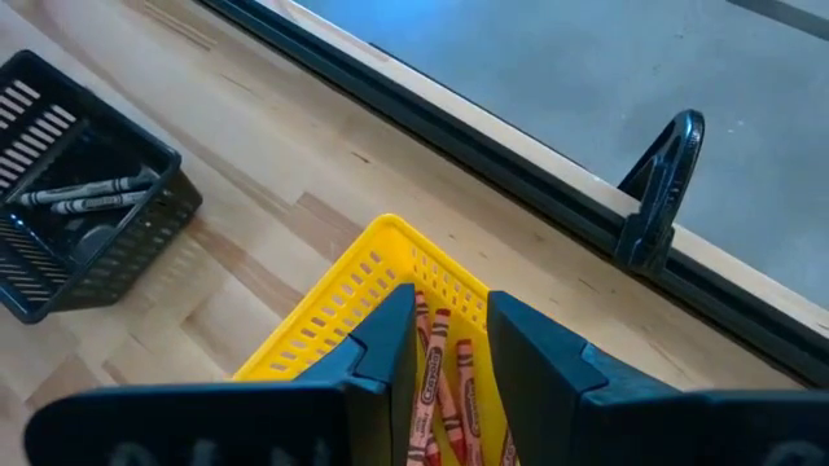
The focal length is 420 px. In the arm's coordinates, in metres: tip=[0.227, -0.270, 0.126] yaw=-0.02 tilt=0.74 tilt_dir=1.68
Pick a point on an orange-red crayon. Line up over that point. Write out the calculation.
Orange-red crayon: at (464, 343)
Where the gripper would land: (470, 352)
Gap right in the picture ~ -0.003 m
Gap up in the picture ~ 0.005 m
Picture right, in the arm's axes = (cos(yaw), sin(yaw)) = (cos(-0.02), sin(-0.02)) = (1.000, -0.020)
Picture up, in the arm's axes = (-sin(yaw), cos(yaw)) = (0.020, 1.000)
Move = gap right * picture right + gap up * picture up = -0.003 * (1.000, -0.020) + 0.005 * (0.020, 1.000) = (-0.003, 0.005) m
Goal = tip + move = (0.227, -0.270) + (-0.003, 0.005) = (0.224, -0.265) m
Distance to move = sqrt((-0.003)**2 + 0.005**2) = 0.006 m
Already lined up (within 0.02 m)? 0.006 < 0.02, so yes
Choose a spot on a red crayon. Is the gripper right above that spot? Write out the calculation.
Red crayon: at (450, 414)
Where the gripper would land: (470, 352)
Gap right in the picture ~ -0.011 m
Gap up in the picture ~ -0.031 m
Picture right, in the arm's axes = (cos(yaw), sin(yaw)) = (cos(-0.02), sin(-0.02)) = (1.000, -0.020)
Picture up, in the arm's axes = (-sin(yaw), cos(yaw)) = (0.020, 1.000)
Move = gap right * picture right + gap up * picture up = -0.011 * (1.000, -0.020) + (-0.031) * (0.020, 1.000) = (-0.012, -0.031) m
Goal = tip + move = (0.227, -0.270) + (-0.012, -0.031) = (0.215, -0.301) m
Distance to move = sqrt((-0.012)**2 + (-0.031)**2) = 0.033 m
Lined up (within 0.02 m)? 0.033 >= 0.02, so no
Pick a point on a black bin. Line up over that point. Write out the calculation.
Black bin: at (58, 240)
Where the gripper would land: (470, 352)
Gap right in the picture ~ -0.273 m
Gap up in the picture ~ 0.074 m
Picture right, in the arm's axes = (cos(yaw), sin(yaw)) = (cos(-0.02), sin(-0.02)) = (1.000, -0.020)
Picture up, in the arm's axes = (-sin(yaw), cos(yaw)) = (0.020, 1.000)
Move = gap right * picture right + gap up * picture up = -0.273 * (1.000, -0.020) + 0.074 * (0.020, 1.000) = (-0.272, 0.079) m
Goal = tip + move = (0.227, -0.270) + (-0.272, 0.079) = (-0.045, -0.191) m
Distance to move = sqrt((-0.272)**2 + 0.079**2) = 0.283 m
Already lined up (within 0.02 m)? 0.283 >= 0.02, so no
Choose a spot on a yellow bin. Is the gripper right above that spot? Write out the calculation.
Yellow bin: at (393, 258)
Where the gripper would land: (470, 352)
Gap right in the picture ~ -0.039 m
Gap up in the picture ~ 0.047 m
Picture right, in the arm's axes = (cos(yaw), sin(yaw)) = (cos(-0.02), sin(-0.02)) = (1.000, -0.020)
Picture up, in the arm's axes = (-sin(yaw), cos(yaw)) = (0.020, 1.000)
Move = gap right * picture right + gap up * picture up = -0.039 * (1.000, -0.020) + 0.047 * (0.020, 1.000) = (-0.038, 0.048) m
Goal = tip + move = (0.227, -0.270) + (-0.038, 0.048) = (0.189, -0.222) m
Distance to move = sqrt((-0.038)**2 + 0.048**2) = 0.061 m
Lined up (within 0.02 m)? 0.061 >= 0.02, so no
